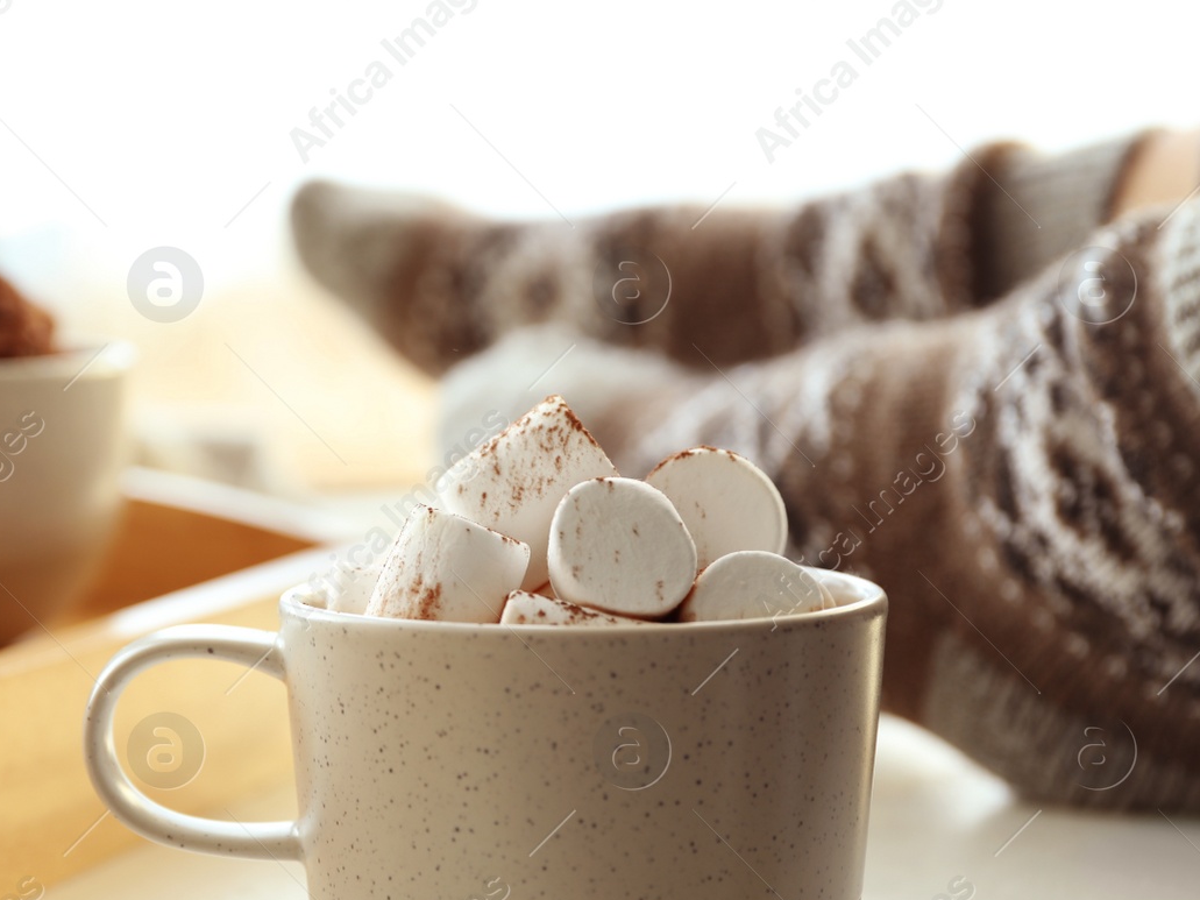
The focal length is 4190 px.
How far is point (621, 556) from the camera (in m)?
0.654
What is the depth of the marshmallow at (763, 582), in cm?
65.9
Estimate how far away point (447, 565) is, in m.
0.661
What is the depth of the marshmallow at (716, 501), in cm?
68.0
